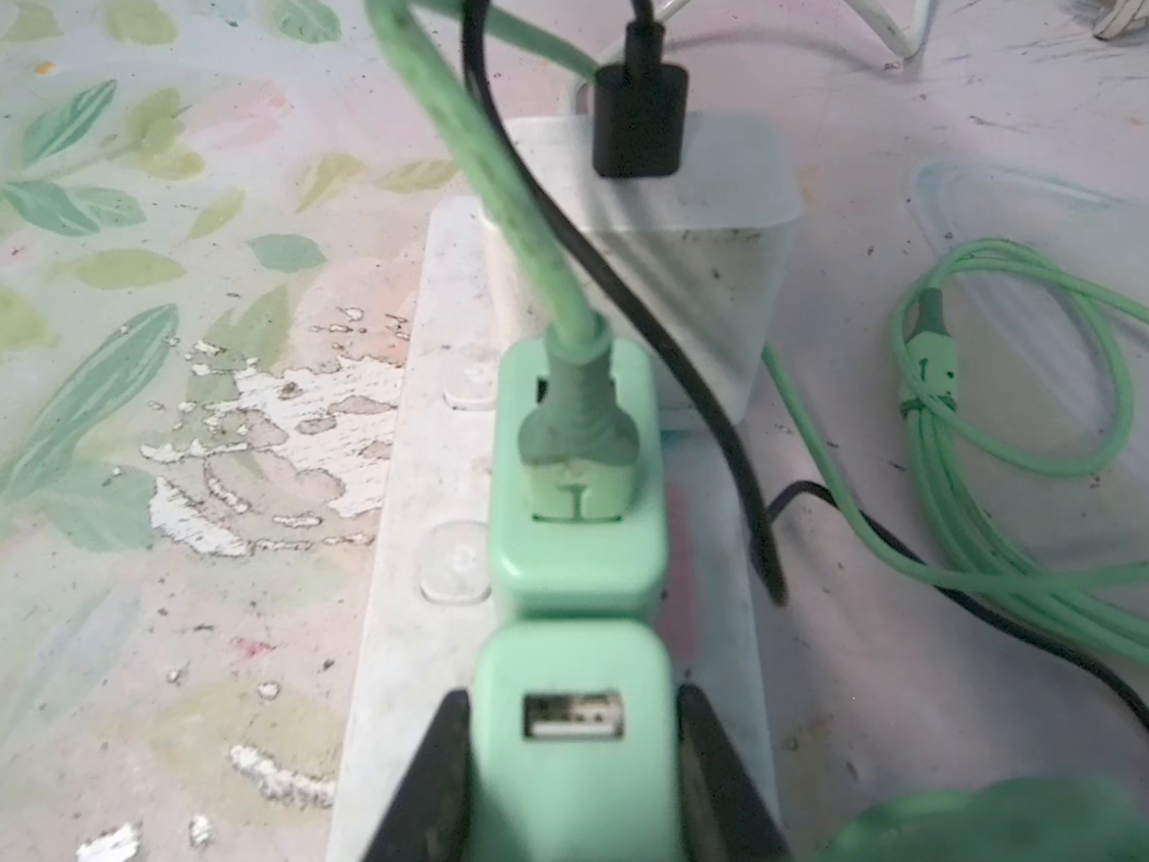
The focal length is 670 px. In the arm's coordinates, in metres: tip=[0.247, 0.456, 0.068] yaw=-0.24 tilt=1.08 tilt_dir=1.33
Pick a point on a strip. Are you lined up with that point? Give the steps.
Strip: at (412, 688)
Going straight down, the gripper lands at: (557, 724)
Offset right in the image: about -0.026 m
Offset up in the image: about 0.008 m
Image right, in the arm's axes = (cos(yaw), sin(yaw)) = (cos(-0.24), sin(-0.24)) = (0.971, -0.238)
Image up, in the arm's axes = (-sin(yaw), cos(yaw)) = (0.238, 0.971)
Move = offset right * image right + offset up * image up = -0.026 * (0.971, -0.238) + 0.008 * (0.238, 0.971) = (-0.023, 0.014) m
New position = tip + move = (0.247, 0.456) + (-0.023, 0.014) = (0.224, 0.470) m
Distance to move = sqrt((-0.023)^2 + 0.014^2) = 0.027 m
Lined up (within 0.02 m)? 0.027 >= 0.02, so no
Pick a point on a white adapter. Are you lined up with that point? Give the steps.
White adapter: at (688, 215)
Going straight down, the gripper lands at: (557, 724)
Offset right in the image: about 0.022 m
Offset up in the image: about 0.063 m
Image right, in the arm's axes = (cos(yaw), sin(yaw)) = (cos(-0.24), sin(-0.24)) = (0.971, -0.238)
Image up, in the arm's axes = (-sin(yaw), cos(yaw)) = (0.238, 0.971)
Move = offset right * image right + offset up * image up = 0.022 * (0.971, -0.238) + 0.063 * (0.238, 0.971) = (0.036, 0.056) m
New position = tip + move = (0.247, 0.456) + (0.036, 0.056) = (0.283, 0.512) m
Distance to move = sqrt(0.036^2 + 0.056^2) = 0.067 m
Lined up (within 0.02 m)? 0.067 >= 0.02, so no
